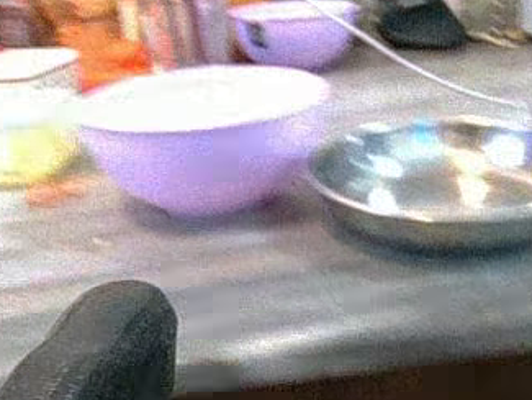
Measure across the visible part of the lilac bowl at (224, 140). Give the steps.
True size ≈ 12.9 cm
Edges: (82, 140), (320, 140)
Size in the image = 320 - 82 = 238 px
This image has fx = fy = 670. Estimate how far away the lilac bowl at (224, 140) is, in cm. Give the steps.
Depth = focal length * true size / size in the image = 670 * 12.9 / 238 = 36.3 cm
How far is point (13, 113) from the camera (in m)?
0.468
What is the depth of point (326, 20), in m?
0.698
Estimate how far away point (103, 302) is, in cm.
9.0
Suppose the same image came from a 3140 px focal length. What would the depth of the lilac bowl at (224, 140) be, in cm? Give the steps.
Depth = focal length * true size / size in the image = 3140 * 12.9 / 238 = 170.2 cm
